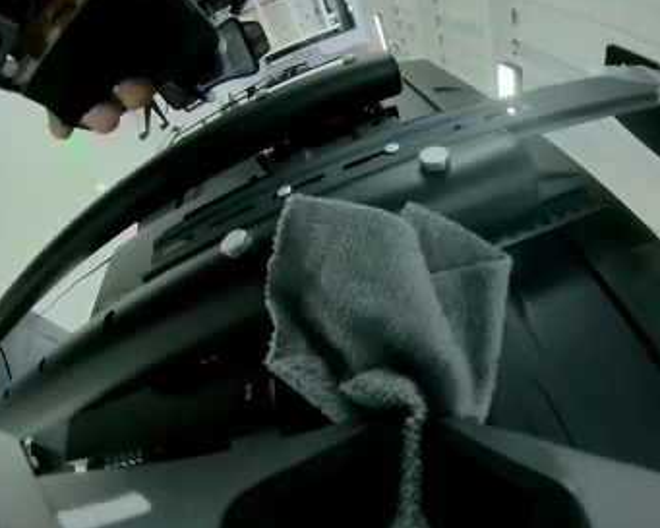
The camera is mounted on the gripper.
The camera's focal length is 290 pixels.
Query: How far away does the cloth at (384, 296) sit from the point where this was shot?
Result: The cloth at (384, 296) sits about 110 mm away.
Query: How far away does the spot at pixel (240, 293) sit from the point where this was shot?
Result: The spot at pixel (240, 293) sits about 196 mm away.
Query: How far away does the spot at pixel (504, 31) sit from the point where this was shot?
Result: The spot at pixel (504, 31) sits about 1585 mm away.
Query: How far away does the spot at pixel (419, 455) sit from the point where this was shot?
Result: The spot at pixel (419, 455) sits about 90 mm away.
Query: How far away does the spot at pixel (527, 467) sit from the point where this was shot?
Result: The spot at pixel (527, 467) sits about 50 mm away.
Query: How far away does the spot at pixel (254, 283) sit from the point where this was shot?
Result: The spot at pixel (254, 283) sits about 195 mm away.
